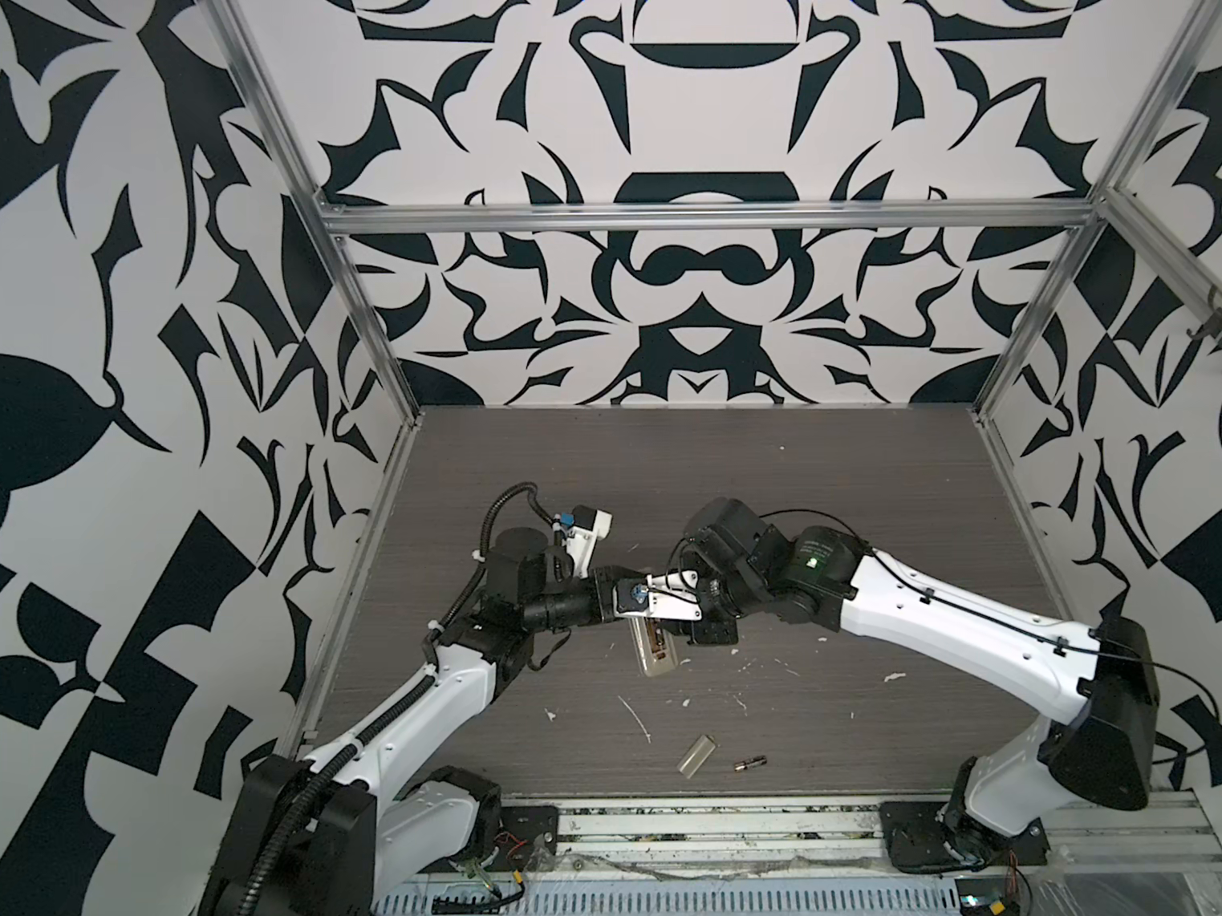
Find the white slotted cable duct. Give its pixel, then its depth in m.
(451, 896), 0.738 m
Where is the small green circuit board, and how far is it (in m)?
(988, 907), 0.714 m
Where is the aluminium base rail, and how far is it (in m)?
(646, 836), 0.765 m
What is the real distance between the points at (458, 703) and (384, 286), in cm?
78.7
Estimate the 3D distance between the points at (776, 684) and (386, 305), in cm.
91.6
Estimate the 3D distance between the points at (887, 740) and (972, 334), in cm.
74.9
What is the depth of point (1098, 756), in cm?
43.0
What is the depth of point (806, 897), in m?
0.720
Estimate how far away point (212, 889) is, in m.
0.410
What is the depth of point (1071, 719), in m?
0.442
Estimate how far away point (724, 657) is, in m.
0.905
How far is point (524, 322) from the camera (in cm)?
111.7
